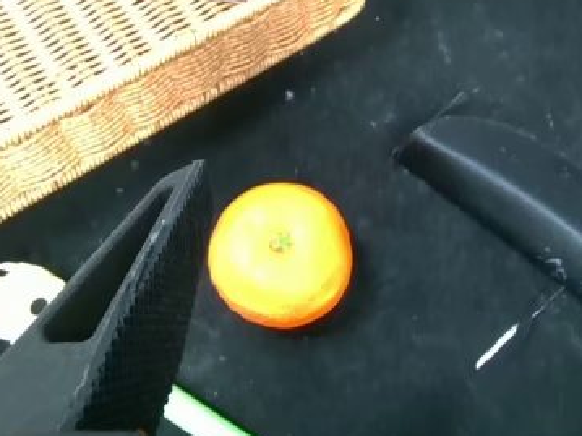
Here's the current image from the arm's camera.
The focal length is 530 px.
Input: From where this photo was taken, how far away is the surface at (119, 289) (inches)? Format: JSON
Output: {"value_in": 3.5}
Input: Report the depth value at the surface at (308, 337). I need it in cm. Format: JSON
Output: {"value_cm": 29.5}
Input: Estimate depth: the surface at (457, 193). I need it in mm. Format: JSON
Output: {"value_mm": 303}
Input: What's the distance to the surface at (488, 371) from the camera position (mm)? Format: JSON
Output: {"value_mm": 289}
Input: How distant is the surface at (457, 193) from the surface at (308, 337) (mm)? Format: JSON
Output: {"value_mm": 120}
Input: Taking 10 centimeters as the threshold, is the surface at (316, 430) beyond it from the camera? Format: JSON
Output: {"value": true}
